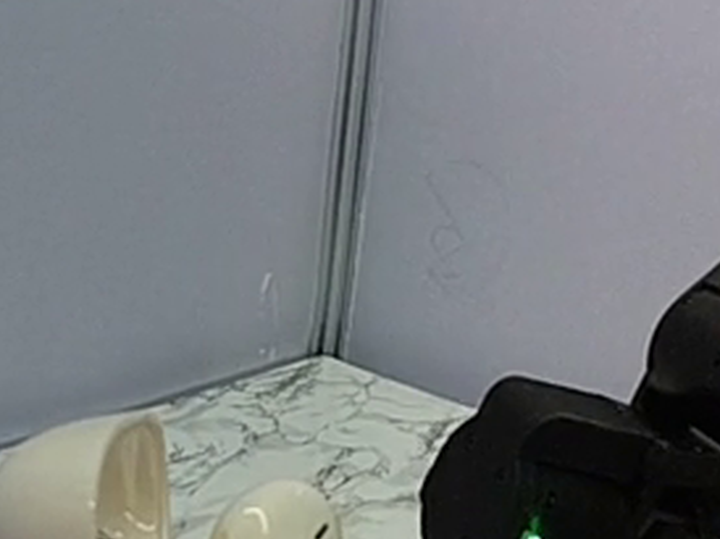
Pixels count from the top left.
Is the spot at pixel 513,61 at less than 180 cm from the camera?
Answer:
Yes
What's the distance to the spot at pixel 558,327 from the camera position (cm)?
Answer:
91.1
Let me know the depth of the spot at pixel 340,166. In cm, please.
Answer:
102.2
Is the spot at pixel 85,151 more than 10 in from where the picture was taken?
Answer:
Yes
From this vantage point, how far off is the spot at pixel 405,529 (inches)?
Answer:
25.9
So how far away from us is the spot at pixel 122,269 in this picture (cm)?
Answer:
79.9
